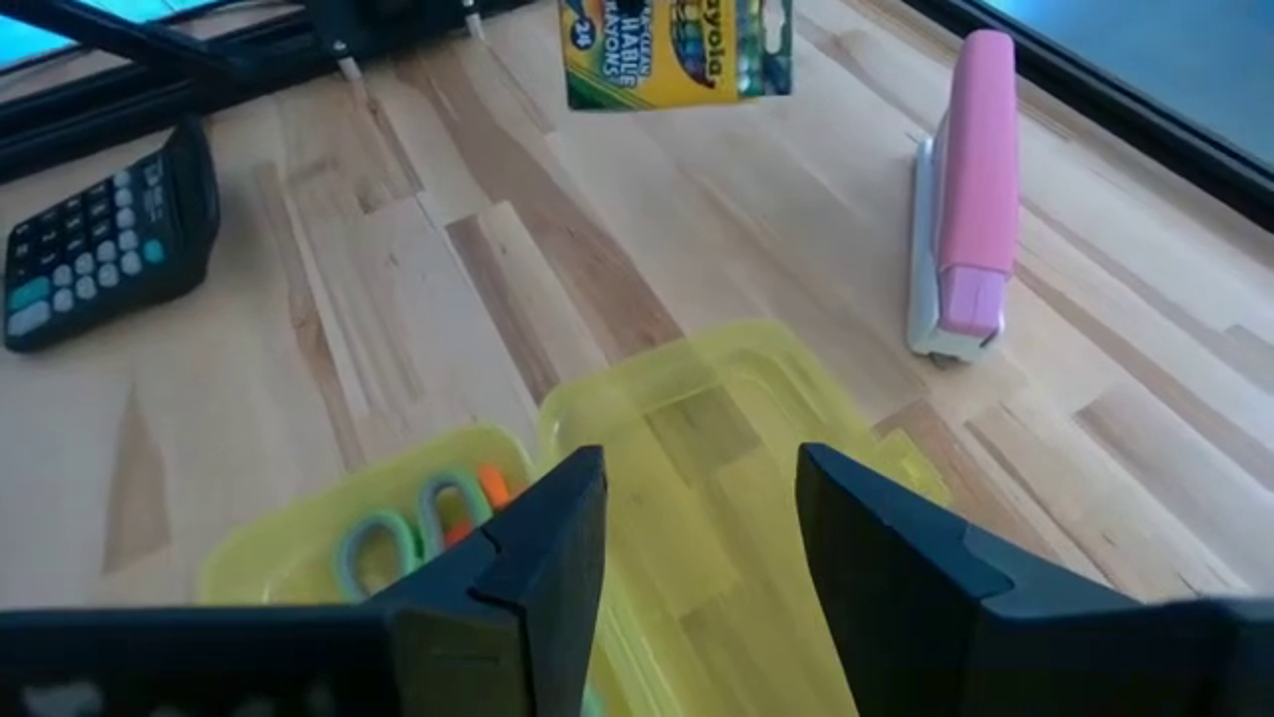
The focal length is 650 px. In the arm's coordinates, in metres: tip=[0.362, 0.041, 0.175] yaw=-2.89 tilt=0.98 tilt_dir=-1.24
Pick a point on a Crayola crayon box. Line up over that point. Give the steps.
Crayola crayon box: pixel (661, 52)
Spot straight below the gripper: (724, 670)
Gap right in the picture ≈ -0.014 m
Gap up in the picture ≈ 0.263 m
Picture right, in the arm's axes = (cos(yaw), sin(yaw)) = (cos(-2.89), sin(-2.89)) = (-0.969, -0.249)
Picture up, in the arm's axes = (-sin(yaw), cos(yaw)) = (0.249, -0.969)
Move = gap right × picture right + gap up × picture up = -0.014 × (-0.969, -0.249) + 0.263 × (0.249, -0.969) = (0.079, -0.251) m
Goal = tip + move = (0.362, 0.041) + (0.079, -0.251) = (0.441, -0.210) m
Distance to move = √(0.079² + (-0.251)²) = 0.263 m
Already lined up (within 0.02 m)? 0.263 ≥ 0.02, so no
